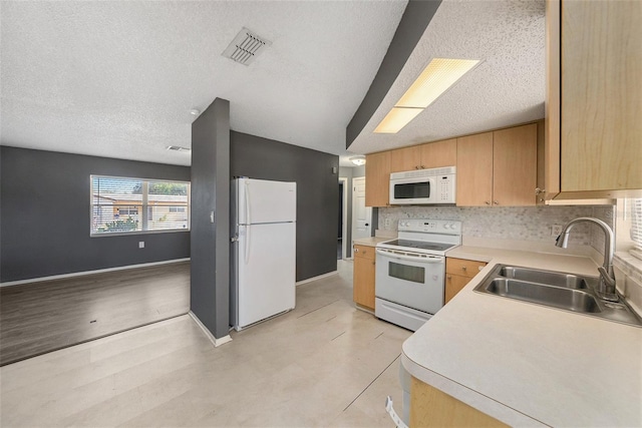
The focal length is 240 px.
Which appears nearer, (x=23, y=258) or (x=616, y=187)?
(x=616, y=187)

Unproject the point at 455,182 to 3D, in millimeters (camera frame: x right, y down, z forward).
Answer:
(1473, -339, 2627)

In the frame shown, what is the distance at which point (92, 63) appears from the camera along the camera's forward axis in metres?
1.79

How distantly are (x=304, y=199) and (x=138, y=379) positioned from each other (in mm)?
3050

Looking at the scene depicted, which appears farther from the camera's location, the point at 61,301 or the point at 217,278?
the point at 61,301

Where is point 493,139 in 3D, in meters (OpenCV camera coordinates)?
(1.74, -0.75, 2.43)

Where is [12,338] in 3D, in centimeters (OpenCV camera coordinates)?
(-314, 127, 245)

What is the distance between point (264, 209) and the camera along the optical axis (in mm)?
2809

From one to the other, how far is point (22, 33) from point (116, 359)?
99.6 inches

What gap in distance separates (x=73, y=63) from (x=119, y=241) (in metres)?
4.46

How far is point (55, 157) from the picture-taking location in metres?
4.43

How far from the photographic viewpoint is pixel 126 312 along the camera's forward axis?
10.3 ft

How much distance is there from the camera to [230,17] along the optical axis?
4.44 feet

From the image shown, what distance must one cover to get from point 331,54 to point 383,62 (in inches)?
15.0

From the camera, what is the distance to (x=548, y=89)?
2.19 feet

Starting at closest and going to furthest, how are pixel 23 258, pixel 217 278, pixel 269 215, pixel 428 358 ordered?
pixel 428 358
pixel 217 278
pixel 269 215
pixel 23 258

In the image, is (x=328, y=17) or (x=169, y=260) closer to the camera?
(x=328, y=17)

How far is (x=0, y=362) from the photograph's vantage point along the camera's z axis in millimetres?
2080

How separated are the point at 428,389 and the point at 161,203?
259 inches

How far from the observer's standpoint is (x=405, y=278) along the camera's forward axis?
2646mm

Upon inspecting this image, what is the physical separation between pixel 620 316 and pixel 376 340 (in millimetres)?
1851

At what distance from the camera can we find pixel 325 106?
252 cm

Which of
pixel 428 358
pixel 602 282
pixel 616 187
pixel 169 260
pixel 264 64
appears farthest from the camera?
pixel 169 260
